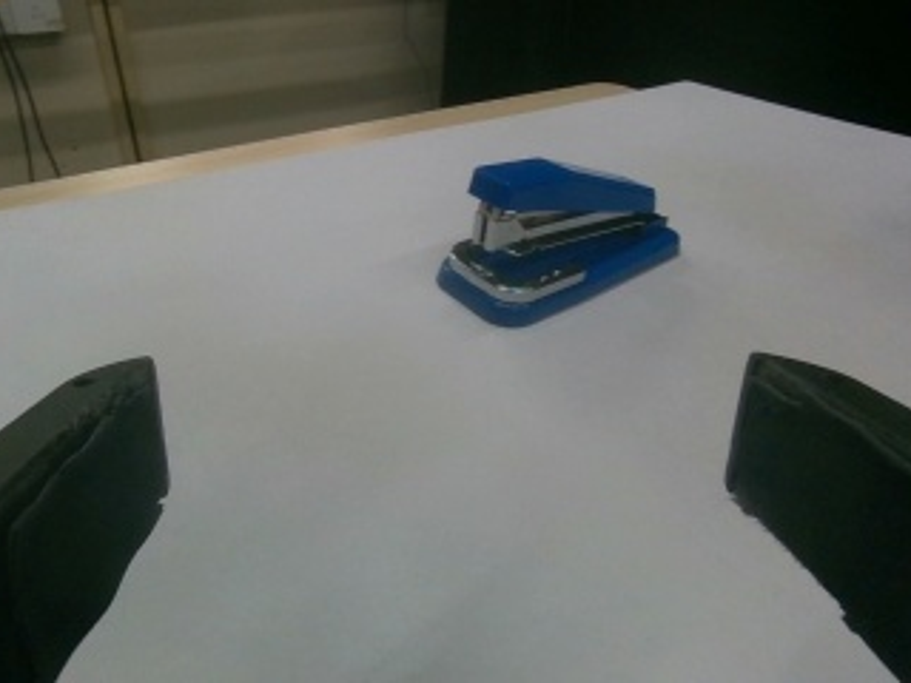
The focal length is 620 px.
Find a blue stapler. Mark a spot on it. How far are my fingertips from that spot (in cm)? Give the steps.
Where the fingertips would meet: at (437, 382), depth ≈ 11.4 cm
Blue stapler: at (570, 234), depth ≈ 29.4 cm
Forward = object depth - fingertip depth = 29.4 - 11.4 = 18.0 cm
Right of the fingertips ≈ 7.9 cm
Down from the fingertips ≈ -5.8 cm
Distance = sqrt(forward^2 + right^2 + down^2) = sqrt(18.0^2 + 7.9^2 + (-5.8)^2) = 20.5 cm
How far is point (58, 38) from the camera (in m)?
1.220
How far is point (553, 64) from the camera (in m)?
1.208
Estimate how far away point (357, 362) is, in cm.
25.2
